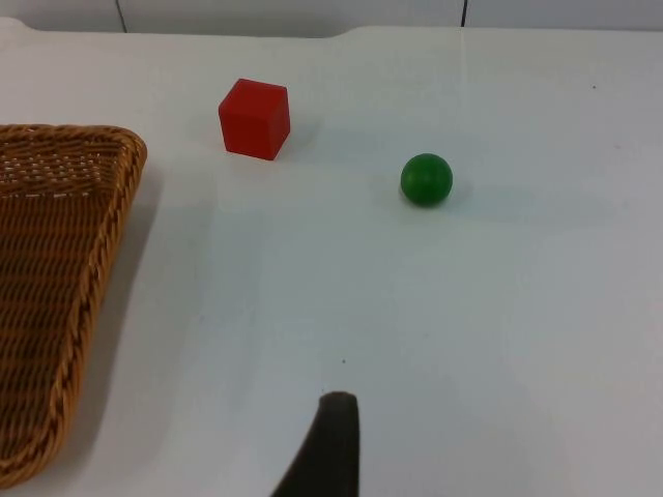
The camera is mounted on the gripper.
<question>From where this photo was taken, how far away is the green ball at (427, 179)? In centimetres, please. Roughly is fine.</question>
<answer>51 cm</answer>
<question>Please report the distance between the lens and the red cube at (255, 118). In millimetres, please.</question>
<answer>548 mm</answer>
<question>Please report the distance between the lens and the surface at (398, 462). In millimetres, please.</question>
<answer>391 mm</answer>
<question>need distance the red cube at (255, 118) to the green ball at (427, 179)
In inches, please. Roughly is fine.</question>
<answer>6 in</answer>
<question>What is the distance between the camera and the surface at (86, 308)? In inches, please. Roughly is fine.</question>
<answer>16 in</answer>
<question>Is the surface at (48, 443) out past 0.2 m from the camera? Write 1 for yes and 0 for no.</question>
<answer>1</answer>
